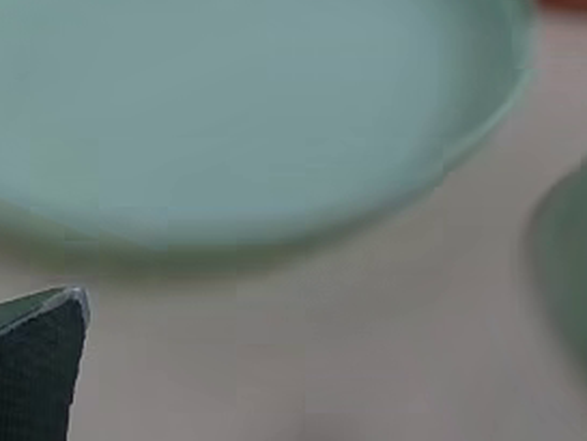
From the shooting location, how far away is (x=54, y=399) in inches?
3.62

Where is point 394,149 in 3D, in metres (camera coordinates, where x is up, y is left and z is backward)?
(0.019, -0.027, -0.228)

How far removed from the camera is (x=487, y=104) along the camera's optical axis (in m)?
0.236

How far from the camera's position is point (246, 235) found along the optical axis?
206 mm

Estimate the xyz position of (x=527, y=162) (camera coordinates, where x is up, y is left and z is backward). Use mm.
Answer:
(16, -64, -230)

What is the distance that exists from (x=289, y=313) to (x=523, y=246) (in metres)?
0.061

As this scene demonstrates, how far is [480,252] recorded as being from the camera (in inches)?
8.10

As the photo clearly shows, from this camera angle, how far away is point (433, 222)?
0.700 feet

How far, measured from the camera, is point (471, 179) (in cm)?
22.5

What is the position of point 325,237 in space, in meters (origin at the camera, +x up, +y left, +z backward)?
(-0.004, -0.008, -0.209)

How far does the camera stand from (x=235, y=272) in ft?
0.656

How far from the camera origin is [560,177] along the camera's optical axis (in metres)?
0.225

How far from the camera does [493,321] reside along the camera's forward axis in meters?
0.190
